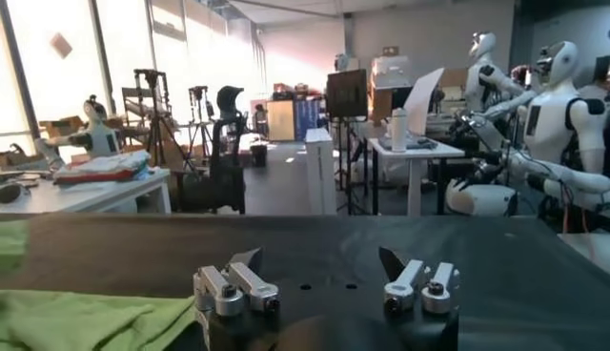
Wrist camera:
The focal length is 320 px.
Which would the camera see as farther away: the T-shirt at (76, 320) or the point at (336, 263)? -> the point at (336, 263)
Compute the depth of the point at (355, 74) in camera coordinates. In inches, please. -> approximately 85.9 inches
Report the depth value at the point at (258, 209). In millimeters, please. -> approximately 3268 millimeters
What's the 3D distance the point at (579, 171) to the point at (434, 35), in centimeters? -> approximately 651.5 centimeters
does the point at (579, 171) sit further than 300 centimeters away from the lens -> no
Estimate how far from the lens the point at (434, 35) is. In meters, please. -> approximately 6.996 meters
